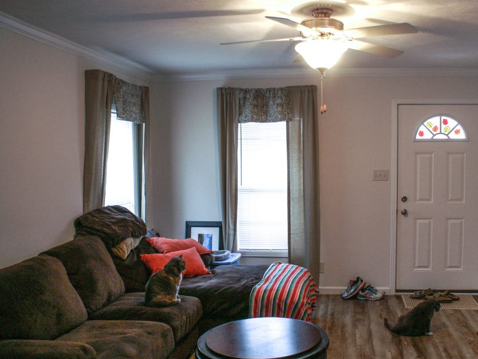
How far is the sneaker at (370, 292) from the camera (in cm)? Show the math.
Opposite edges: (358, 292), (384, 293)
Real size across the view ≈ 27.1 cm
Apparent size = √((384 - 358)² + (293 - 292)²) = 26 px
Focal length ≈ 430 px
Depth = focal length · real size / apparent size = 430 · 27.1 / 26 = 448.2 cm
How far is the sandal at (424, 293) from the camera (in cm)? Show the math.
Opposite edges: (409, 295), (436, 291)
Real size across the view ≈ 28.7 cm
Apparent size = √((436 - 409)² + (295 - 291)²) = 27 px
Depth = focal length · real size / apparent size = 430 · 28.7 / 27 = 457.1 cm
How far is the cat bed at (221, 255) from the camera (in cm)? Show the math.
Opposite edges: (211, 255), (231, 253)
Real size across the view ≈ 19.7 cm
Apparent size = √((231 - 211)² + (255 - 253)²) = 20 px
Depth = focal length · real size / apparent size = 430 · 19.7 / 20 = 423.6 cm
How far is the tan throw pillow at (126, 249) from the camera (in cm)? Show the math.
Opposite edges: (115, 257), (142, 236)
Real size across the view ≈ 27.7 cm
Apparent size = √((142 - 115)² + (257 - 236)²) = 34 px
Depth = focal length · real size / apparent size = 430 · 27.7 / 34 = 350.3 cm
